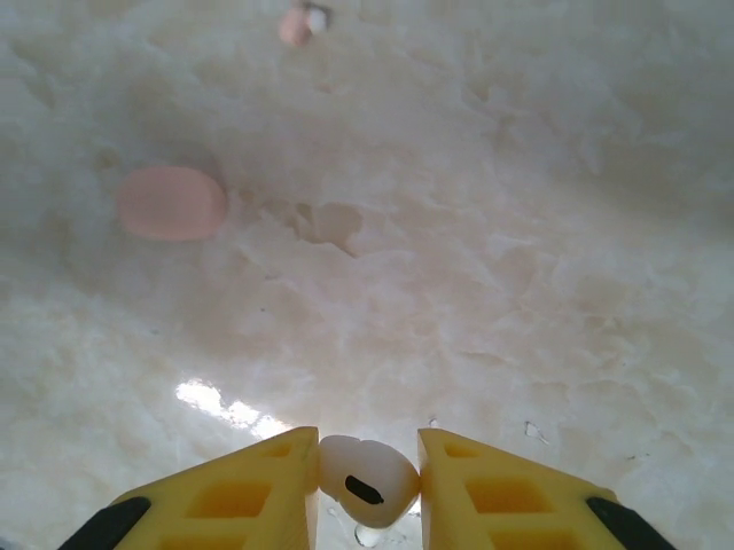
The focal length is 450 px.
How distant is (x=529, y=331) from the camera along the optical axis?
0.243 metres

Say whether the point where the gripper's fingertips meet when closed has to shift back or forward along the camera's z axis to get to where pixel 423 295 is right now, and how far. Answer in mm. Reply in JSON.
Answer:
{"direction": "forward", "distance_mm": 158}

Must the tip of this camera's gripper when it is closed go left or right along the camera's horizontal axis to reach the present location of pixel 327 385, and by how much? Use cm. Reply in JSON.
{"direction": "left", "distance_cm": 2.4}

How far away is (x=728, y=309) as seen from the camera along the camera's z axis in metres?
0.227

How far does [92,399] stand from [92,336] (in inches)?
1.60

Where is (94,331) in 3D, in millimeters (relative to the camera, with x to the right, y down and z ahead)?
(-173, 33, 284)

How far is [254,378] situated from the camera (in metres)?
0.268

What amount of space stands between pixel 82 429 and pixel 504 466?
0.306 meters

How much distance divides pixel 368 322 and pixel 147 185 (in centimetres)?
14.5

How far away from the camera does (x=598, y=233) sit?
23.6 cm

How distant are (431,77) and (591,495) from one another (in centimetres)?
23.1

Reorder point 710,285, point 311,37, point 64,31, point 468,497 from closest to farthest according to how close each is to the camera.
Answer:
1. point 468,497
2. point 710,285
3. point 311,37
4. point 64,31

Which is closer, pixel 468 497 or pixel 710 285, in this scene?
pixel 468 497

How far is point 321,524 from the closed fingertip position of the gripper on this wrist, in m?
0.205

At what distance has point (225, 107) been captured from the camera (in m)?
0.265

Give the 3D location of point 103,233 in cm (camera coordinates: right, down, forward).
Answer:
(-16.5, -2.9, 28.1)

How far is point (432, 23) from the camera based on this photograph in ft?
0.804

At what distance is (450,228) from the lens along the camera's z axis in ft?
0.812

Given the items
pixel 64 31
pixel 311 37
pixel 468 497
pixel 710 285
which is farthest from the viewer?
pixel 64 31

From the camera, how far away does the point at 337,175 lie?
256 millimetres

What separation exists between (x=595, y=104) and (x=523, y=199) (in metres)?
0.061

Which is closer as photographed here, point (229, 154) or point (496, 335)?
point (496, 335)

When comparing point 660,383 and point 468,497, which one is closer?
point 468,497

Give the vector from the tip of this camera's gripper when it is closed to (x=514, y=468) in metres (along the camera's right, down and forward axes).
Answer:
(0.023, -0.005, -0.021)

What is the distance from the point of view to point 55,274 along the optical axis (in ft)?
0.942

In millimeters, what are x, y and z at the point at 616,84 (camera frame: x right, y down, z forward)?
(129, -102, 232)

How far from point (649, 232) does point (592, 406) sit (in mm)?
96
